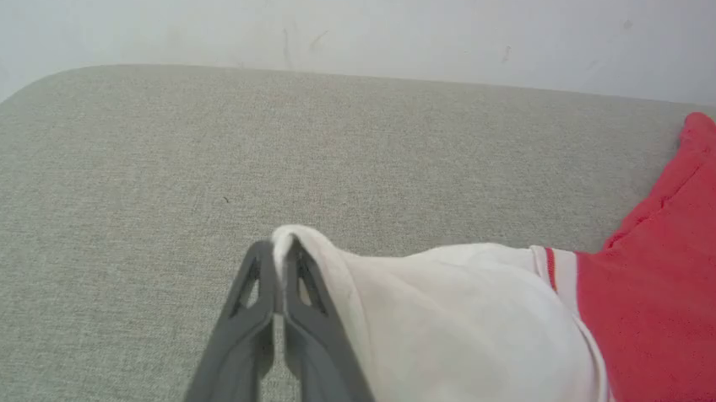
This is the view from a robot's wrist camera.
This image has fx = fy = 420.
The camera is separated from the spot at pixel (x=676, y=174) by 28 cm.
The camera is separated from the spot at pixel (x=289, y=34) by 51 cm.
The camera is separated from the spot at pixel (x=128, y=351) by 16 cm.
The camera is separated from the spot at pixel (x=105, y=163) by 25 cm.
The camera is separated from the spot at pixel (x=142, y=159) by 26 cm.
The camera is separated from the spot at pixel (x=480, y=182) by 27 cm.
